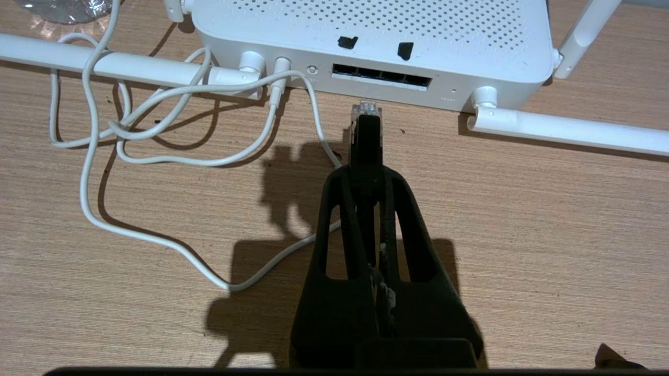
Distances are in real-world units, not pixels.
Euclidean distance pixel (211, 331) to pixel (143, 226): 6.4 centimeters
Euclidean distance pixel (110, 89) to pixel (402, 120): 17.4 centimeters
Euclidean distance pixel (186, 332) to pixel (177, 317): 0.8 centimeters
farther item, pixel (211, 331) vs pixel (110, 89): Pixel (110, 89)
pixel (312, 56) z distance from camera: 18.4 centimeters
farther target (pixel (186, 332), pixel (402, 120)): Pixel (402, 120)
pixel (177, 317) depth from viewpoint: 16.2 centimeters
